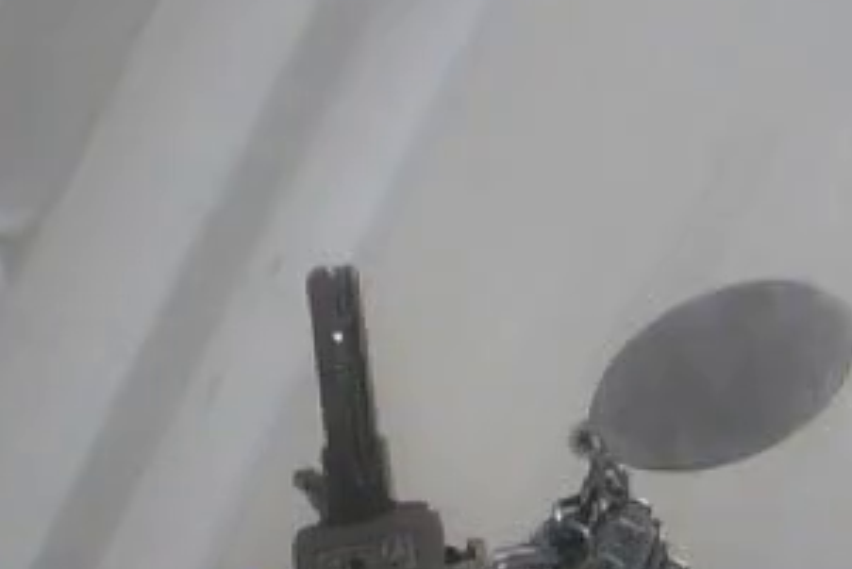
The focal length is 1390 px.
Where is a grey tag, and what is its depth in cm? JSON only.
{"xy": [726, 375], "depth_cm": 28.1}
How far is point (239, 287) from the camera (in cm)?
31.9
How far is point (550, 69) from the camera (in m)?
0.303
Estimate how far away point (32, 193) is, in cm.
34.1
